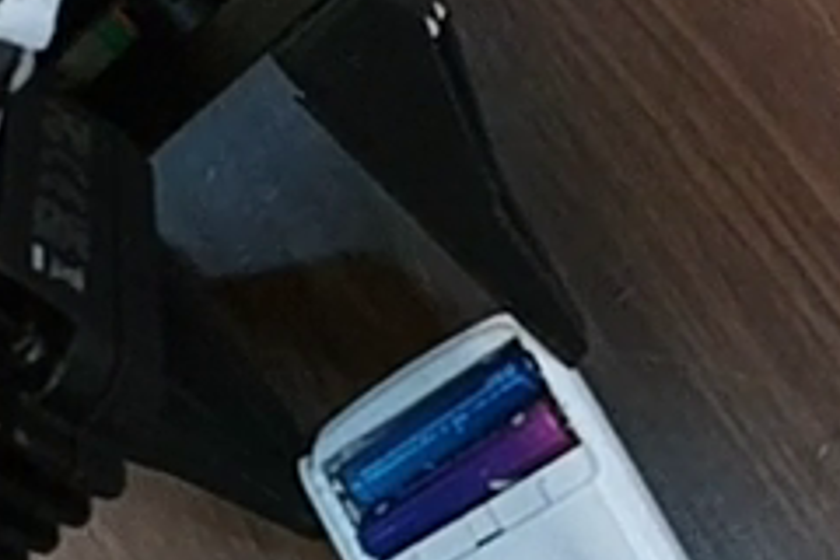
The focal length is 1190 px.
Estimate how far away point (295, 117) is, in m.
0.280
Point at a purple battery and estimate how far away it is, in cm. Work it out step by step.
Location: (537, 439)
Opposite edges: (365, 552), (563, 420)
Apparent span = √((563 - 365)² + (552 - 420)²) = 238 px
Actual span ≈ 4.3 cm
Distance from the camera = focal length × actual span / apparent span = 1190 × 4.3 / 238 = 21.5 cm
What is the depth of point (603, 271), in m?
0.282
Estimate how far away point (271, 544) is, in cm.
26.0
